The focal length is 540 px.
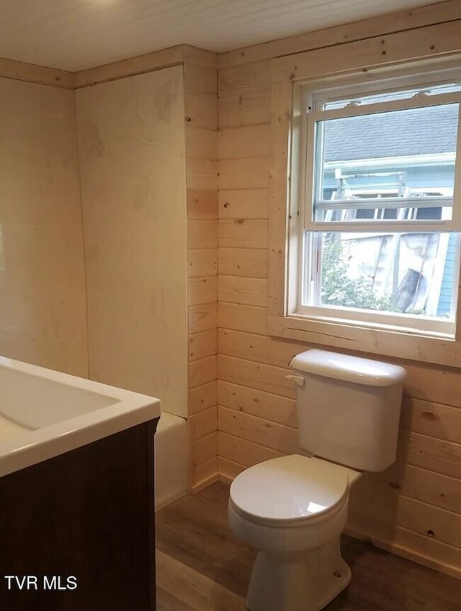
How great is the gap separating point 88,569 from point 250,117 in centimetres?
193

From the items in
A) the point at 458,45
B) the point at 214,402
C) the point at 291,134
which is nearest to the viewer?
the point at 458,45

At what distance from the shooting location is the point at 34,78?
8.75 feet

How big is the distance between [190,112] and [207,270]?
28.7 inches

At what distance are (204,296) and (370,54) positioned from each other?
1.27m

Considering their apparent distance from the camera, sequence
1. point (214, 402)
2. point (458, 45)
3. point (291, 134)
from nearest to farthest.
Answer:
point (458, 45)
point (291, 134)
point (214, 402)

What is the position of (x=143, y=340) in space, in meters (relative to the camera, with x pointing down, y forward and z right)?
(0.18, 2.79, -0.45)

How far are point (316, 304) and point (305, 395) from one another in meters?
0.48

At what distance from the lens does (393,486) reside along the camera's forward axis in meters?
2.24

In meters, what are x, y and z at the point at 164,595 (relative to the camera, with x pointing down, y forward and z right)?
(1.07, 2.01, -0.24)

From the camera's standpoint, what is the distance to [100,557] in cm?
136

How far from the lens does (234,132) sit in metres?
2.53

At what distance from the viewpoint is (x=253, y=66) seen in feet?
7.94

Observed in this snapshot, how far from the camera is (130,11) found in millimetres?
1961

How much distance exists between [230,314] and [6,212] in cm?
120

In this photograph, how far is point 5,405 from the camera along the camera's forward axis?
175 cm

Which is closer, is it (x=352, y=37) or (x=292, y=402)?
(x=352, y=37)

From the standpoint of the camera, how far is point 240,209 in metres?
2.56

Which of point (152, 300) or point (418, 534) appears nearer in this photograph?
point (418, 534)

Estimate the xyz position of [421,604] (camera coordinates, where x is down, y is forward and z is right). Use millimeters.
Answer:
(1088, 1973, 696)

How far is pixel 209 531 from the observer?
2.41 meters

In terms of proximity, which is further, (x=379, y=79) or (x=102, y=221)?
(x=102, y=221)

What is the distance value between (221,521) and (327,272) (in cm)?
123
